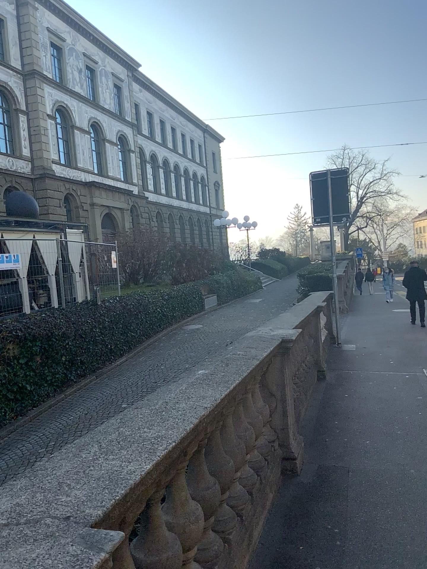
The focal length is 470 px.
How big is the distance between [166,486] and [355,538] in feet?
4.91

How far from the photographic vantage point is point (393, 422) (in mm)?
4625

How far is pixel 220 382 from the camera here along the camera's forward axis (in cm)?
219

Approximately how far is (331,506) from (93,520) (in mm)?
2530

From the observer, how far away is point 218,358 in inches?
108

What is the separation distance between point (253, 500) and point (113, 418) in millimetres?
1537

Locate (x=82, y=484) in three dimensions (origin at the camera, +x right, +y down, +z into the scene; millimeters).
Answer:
(-317, 503, 1151)

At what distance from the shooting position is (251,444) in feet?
9.65

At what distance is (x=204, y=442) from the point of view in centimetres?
224

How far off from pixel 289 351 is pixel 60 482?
282 cm

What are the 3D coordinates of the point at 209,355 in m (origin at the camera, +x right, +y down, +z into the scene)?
(-0.02, 0.47, 2.85)

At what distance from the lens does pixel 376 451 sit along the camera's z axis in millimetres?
3971

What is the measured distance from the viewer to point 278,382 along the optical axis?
3.52 m

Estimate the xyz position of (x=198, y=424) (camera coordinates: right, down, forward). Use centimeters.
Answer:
(-5, 51, 165)

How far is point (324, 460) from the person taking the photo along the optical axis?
12.6 ft

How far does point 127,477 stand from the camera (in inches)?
47.7
